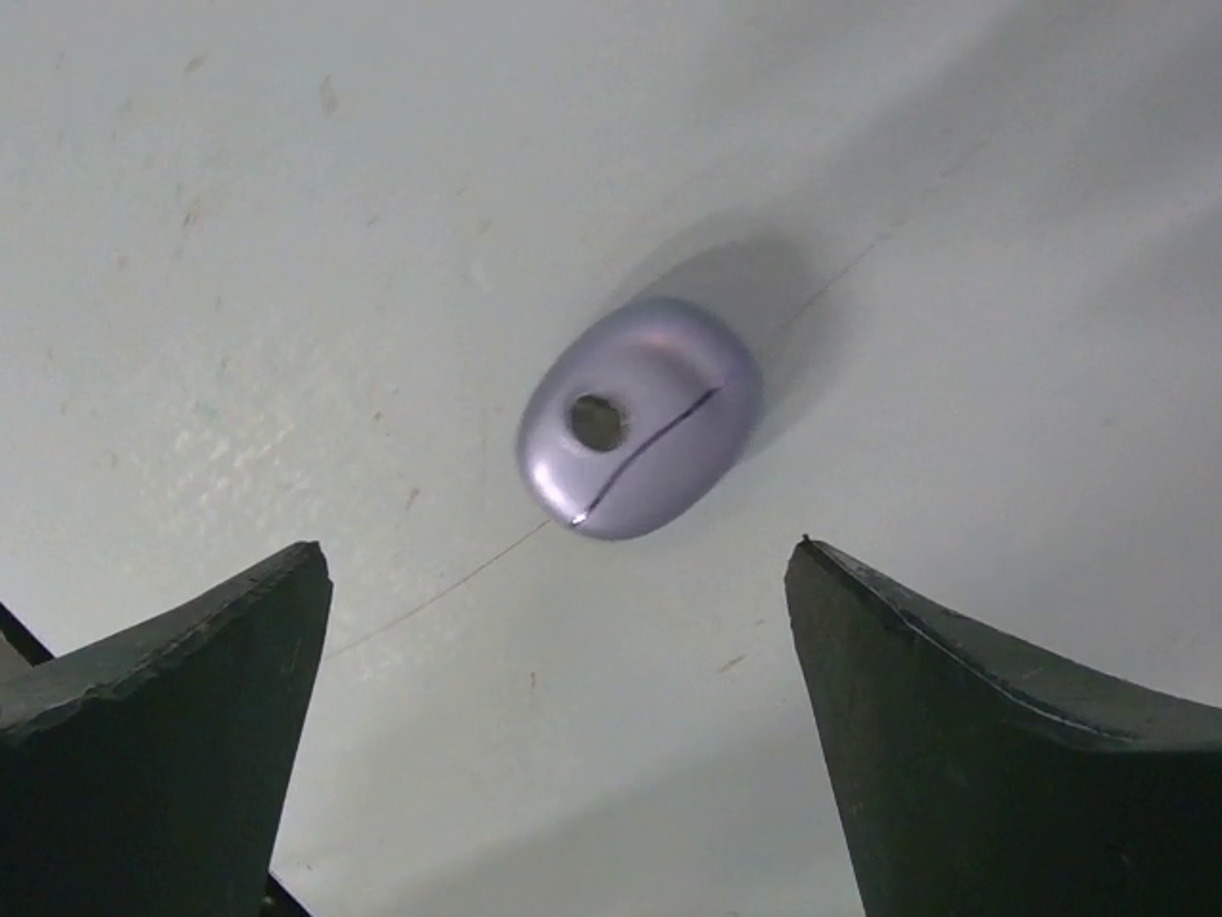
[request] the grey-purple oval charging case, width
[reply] That'd be about 63 mm.
